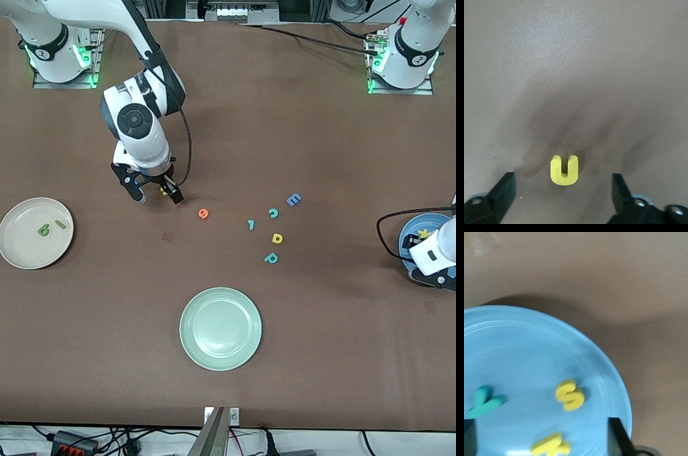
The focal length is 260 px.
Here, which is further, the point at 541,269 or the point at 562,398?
the point at 562,398

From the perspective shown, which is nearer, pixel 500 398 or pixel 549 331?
pixel 549 331

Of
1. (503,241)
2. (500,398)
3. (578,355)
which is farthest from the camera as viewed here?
(500,398)

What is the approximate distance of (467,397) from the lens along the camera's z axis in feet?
0.73

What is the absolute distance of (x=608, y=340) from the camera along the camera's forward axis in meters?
0.20

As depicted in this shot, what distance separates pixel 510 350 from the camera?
20.4cm

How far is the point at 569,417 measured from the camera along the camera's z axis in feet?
0.74

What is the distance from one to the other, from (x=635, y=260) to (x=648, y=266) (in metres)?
0.01

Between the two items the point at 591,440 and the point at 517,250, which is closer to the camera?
the point at 517,250

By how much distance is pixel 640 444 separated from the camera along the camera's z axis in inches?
9.48

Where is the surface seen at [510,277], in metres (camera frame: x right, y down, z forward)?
(-0.049, -0.050, 0.187)

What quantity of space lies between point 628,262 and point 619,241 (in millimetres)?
16

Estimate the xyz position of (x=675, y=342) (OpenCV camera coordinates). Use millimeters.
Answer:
(76, -2, 203)

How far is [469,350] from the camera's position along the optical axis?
8.03 inches

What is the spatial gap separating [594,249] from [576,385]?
10.8cm

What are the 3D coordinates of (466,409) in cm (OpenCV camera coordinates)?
(-9.9, 5.9, 22.7)

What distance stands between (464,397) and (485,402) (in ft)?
0.06

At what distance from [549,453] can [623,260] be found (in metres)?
0.18

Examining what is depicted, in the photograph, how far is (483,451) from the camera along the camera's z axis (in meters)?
0.24

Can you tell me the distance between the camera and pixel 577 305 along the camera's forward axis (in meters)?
0.19

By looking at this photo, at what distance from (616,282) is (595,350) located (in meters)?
0.05

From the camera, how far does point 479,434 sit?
0.24 metres

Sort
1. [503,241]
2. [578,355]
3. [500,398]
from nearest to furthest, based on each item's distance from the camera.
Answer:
1. [503,241]
2. [578,355]
3. [500,398]
